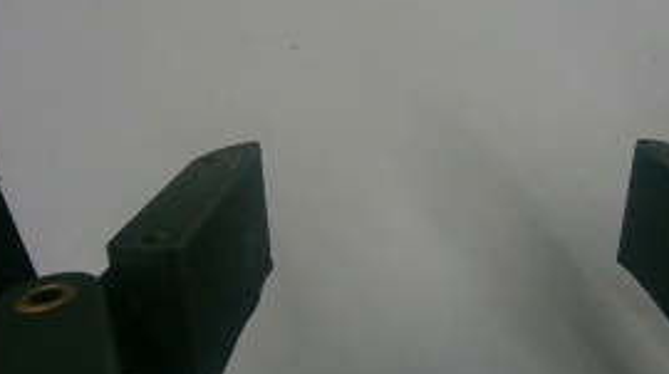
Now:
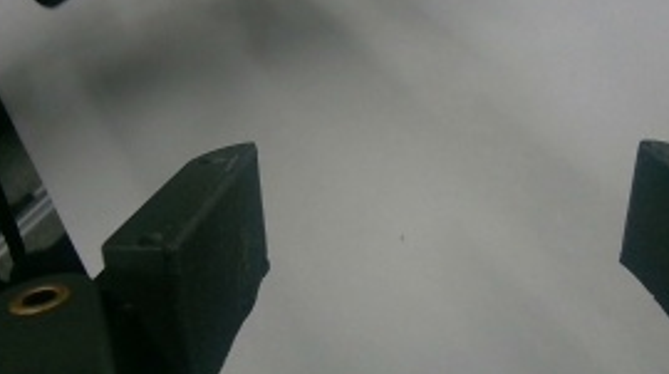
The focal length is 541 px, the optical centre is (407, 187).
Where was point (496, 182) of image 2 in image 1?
out of view
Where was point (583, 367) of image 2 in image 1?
[464, 181]
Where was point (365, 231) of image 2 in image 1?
[256, 40]
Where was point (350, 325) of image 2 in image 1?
[226, 135]
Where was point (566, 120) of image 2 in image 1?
out of view
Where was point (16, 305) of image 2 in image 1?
on the gripper
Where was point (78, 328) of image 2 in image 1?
on the gripper
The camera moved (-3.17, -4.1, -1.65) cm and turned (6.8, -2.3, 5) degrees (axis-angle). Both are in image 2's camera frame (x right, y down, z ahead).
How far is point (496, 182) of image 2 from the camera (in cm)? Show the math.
Same point in image 1: out of view, so can't triangulate
Estimated depth ≈ 20.0 cm
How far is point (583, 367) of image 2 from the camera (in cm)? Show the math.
Same point in image 1: (464, 181)
Lens distortion: small
Without the rotation = (464, 181) rotated by (-6.8, 2.3, -5) degrees = (488, 240)
Parallax in y = 240 - 367 = -127 px
Pixels from centre = 240 - 187 = 53 px
Depth = (focal length · move down - pixels from centre · move ahead) / parallax = (541 · (-4.1) - 53 · (-1.65)) / (-127) = (-2218.1 - (-87.45)) / (-127) = -2130.65 / (-127) = 16.8 cm
